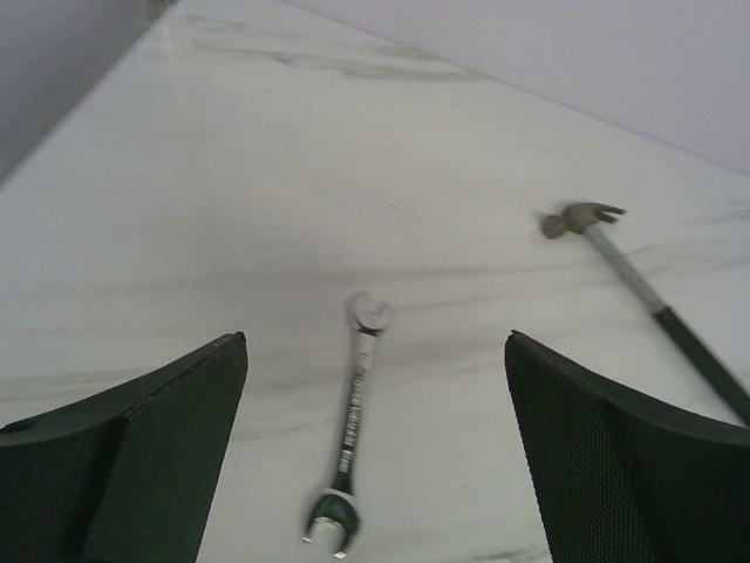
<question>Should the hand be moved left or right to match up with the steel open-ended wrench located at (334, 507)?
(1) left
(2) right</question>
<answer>1</answer>
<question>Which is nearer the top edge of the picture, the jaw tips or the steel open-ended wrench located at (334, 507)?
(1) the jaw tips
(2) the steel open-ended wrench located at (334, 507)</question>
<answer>1</answer>
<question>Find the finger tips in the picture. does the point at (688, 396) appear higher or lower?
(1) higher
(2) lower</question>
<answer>2</answer>
